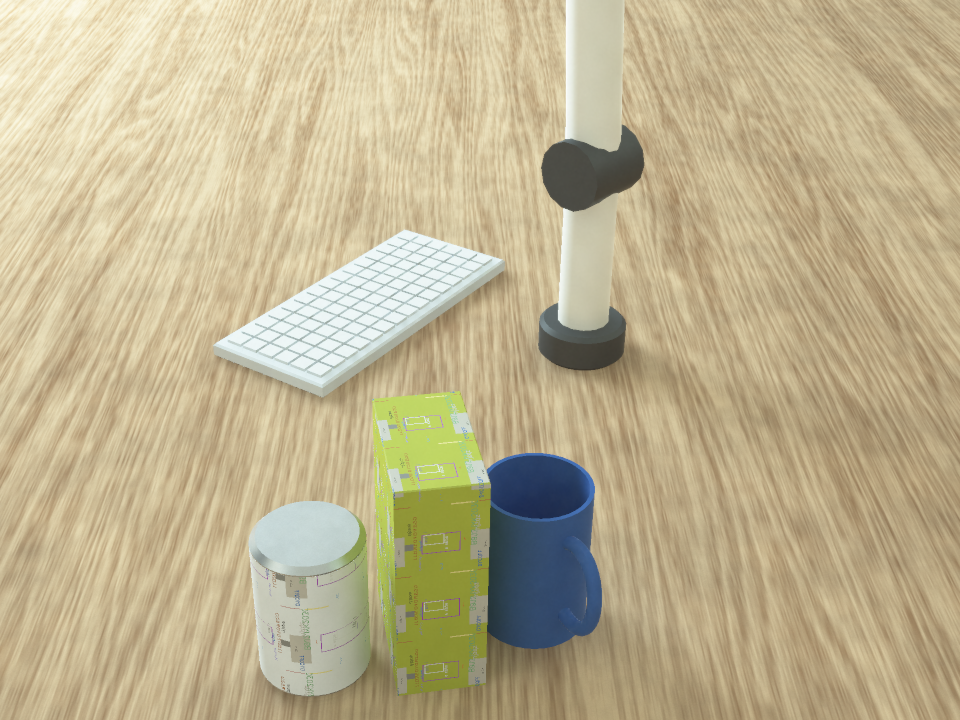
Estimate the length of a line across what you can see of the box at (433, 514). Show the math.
Actual span ≈ 19.4 cm
Opposite edges: (429, 394), (439, 690)
Span in pixels = sqrt((439 - 429)^2 + (690 - 394)^2) = 296 px
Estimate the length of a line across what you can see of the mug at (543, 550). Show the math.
Actual span ≈ 13.2 cm
Opposite edges: (543, 453), (544, 647)
Span in pixels = sqrt((544 - 543)^2 + (647 - 453)^2) = 194 px
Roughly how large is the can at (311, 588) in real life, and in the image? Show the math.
Actual span ≈ 12.6 cm
Opposite edges: (303, 501), (322, 695)
Span in pixels = sqrt((322 - 303)^2 + (695 - 501)^2) = 195 px
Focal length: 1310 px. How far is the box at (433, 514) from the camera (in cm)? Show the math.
Distance = focal length * actual span / span in pixels = 1310 * 19.4 / 296 = 85.9 cm
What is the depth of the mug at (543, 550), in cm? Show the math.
Distance = focal length * actual span / span in pixels = 1310 * 13.2 / 194 = 89.1 cm
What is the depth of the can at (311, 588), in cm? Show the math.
Distance = focal length * actual span / span in pixels = 1310 * 12.6 / 195 = 84.6 cm
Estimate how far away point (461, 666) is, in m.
0.855
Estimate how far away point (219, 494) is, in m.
1.041
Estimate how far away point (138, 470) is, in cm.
106.6
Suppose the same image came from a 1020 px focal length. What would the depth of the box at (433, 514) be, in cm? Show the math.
Distance = focal length * actual span / span in pixels = 1020 * 19.4 / 296 = 66.9 cm
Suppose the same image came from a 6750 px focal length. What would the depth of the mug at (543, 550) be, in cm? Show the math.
Distance = focal length * actual span / span in pixels = 6750 * 13.2 / 194 = 459.3 cm
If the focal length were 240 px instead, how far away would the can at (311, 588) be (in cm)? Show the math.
Distance = focal length * actual span / span in pixels = 240 * 12.6 / 195 = 15.5 cm
